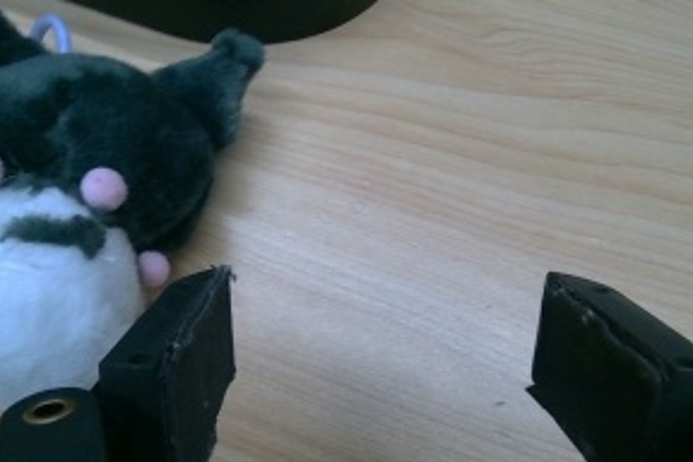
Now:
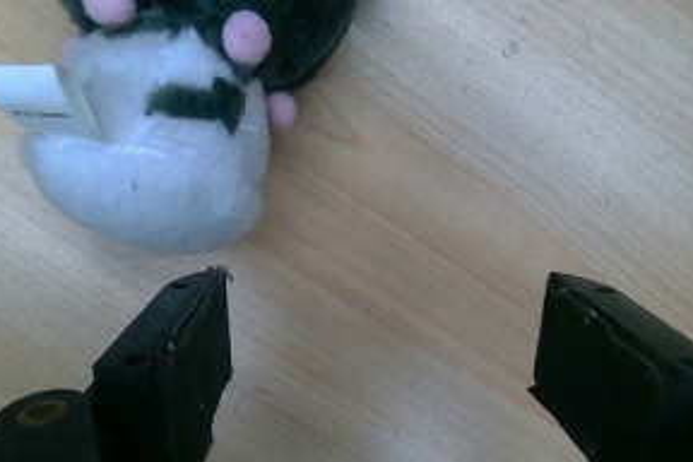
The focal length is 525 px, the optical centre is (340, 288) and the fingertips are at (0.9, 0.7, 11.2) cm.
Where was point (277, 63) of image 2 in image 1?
[139, 216]
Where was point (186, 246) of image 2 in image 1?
[43, 379]
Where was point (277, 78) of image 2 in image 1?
[143, 233]
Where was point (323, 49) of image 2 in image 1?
[184, 208]
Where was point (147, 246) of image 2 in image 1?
out of view
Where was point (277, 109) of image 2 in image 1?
[147, 263]
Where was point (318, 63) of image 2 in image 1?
[183, 225]
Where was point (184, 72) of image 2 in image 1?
[41, 208]
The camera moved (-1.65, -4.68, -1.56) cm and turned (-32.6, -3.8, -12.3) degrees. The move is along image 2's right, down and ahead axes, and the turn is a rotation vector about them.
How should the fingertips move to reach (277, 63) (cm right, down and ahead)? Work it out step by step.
Match in image 1: (139, 216)
Lens distortion: small
With the camera's turn undone = (139, 216) rotated by (32.6, 3.8, 12.3) degrees = (185, -207)
Parallax in y = -207 - 63 = -270 px
Pixels from centre = -207 - 288 = -495 px
Depth = (focal length * move down - pixels from centre * move ahead) / parallax = (525 * (-4.68) - (-495) * (-1.56)) / (-270) = (-2457 - 772.2) / (-270) = -3229.2 / (-270) = 12.0 cm
Right of the camera = (x - centre x) * depth / focal length = (277 - 340) * 12.0 / 525 = -1.4 cm
Down from the camera = (y - centre y) * depth / focal length = (63 - 288) * 12.0 / 525 = -5.1 cm
Offset = (right, down, depth) - fingertips = (-1.4, -5.1, 12.0) - (0.9, 0.7, 11.2) = (-2.3, -5.8, 0.8) cm
Between the fingers? no
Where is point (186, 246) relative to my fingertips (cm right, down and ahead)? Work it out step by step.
Match in image 1: (43, 379)
Lens distortion: small
With the camera's turn undone = (43, 379) rotated by (32.6, 3.8, 12.3) degrees = (81, 2)
Parallax in y = 2 - 246 = -244 px
Pixels from centre = 2 - 288 = -286 px
Depth = (focal length * move down - pixels from centre * move ahead) / parallax = (525 * (-4.68) - (-286) * (-1.56)) / (-244) = (-2457 - 446.16) / (-244) = -2903.16 / (-244) = 11.9 cm
Right of the camera = (x - centre x) * depth / focal length = (186 - 340) * 11.9 / 525 = -3.5 cm
Down from the camera = (y - centre y) * depth / focal length = (246 - 288) * 11.9 / 525 = -1.0 cm
Offset = (right, down, depth) - fingertips = (-3.5, -1.0, 11.9) - (0.9, 0.7, 11.2) = (-4.4, -1.7, 0.7) cm
Between the fingers? maybe
